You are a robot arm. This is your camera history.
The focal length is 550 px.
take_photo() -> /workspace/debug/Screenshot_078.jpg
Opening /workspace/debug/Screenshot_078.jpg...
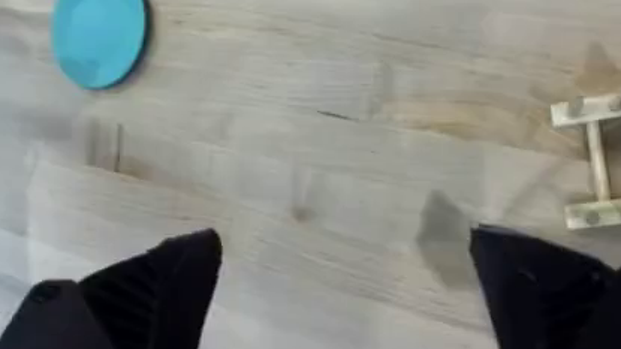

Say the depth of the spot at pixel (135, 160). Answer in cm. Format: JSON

{"value_cm": 52.3}

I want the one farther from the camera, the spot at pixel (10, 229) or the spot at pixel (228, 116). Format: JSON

{"value": "spot at pixel (10, 229)"}

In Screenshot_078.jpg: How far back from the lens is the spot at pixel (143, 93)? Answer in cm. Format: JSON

{"value_cm": 51.9}

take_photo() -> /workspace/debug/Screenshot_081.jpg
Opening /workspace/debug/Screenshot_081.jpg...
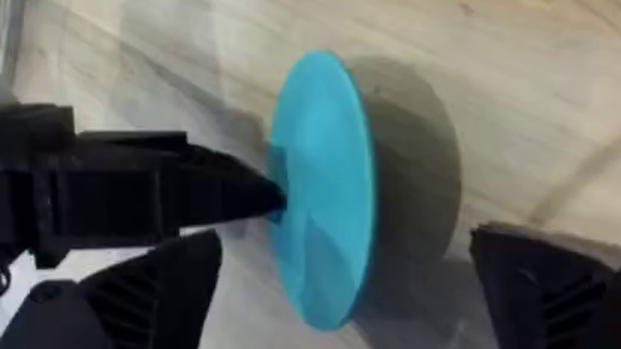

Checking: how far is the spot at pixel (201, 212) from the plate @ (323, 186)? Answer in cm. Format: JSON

{"value_cm": 5.5}

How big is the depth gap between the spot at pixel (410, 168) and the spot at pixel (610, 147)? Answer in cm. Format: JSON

{"value_cm": 5.1}

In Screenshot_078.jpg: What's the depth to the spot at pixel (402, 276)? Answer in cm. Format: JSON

{"value_cm": 41.1}

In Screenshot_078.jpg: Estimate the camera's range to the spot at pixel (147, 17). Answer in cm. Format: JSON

{"value_cm": 51.7}

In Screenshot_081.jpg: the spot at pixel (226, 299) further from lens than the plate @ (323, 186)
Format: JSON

{"value": true}

